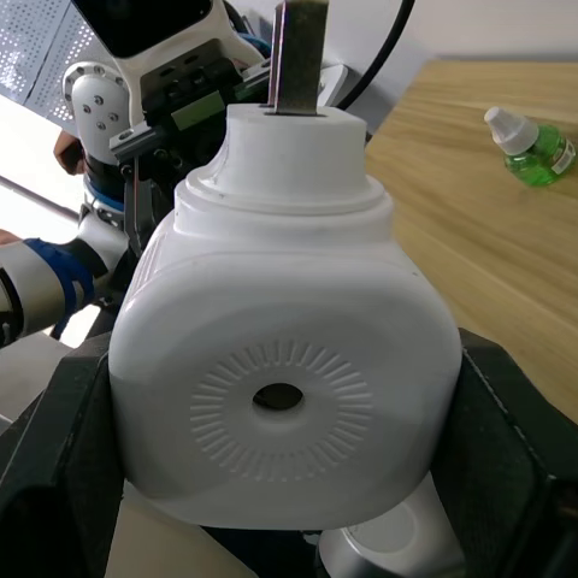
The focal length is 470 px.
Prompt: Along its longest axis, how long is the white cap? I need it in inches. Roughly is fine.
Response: 2 inches.

